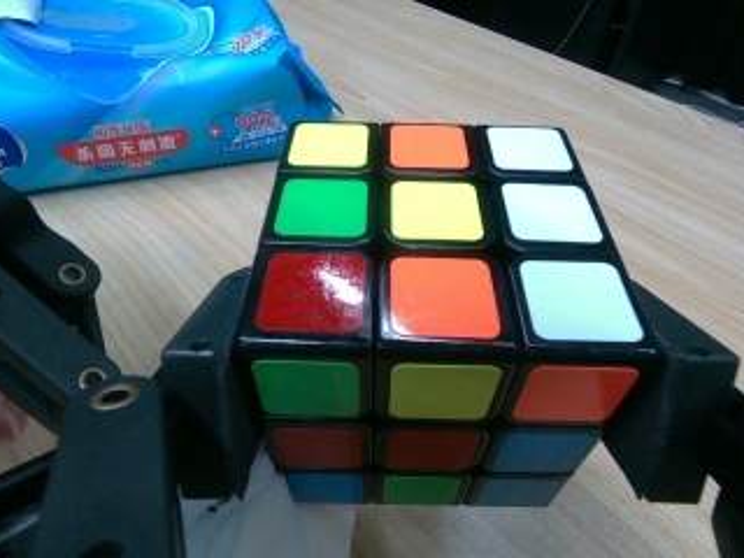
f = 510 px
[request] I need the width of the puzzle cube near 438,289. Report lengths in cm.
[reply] 5.9
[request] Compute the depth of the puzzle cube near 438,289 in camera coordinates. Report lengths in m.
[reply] 0.077
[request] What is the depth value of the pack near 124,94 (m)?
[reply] 0.239
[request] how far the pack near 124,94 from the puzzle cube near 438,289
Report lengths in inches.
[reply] 8.8
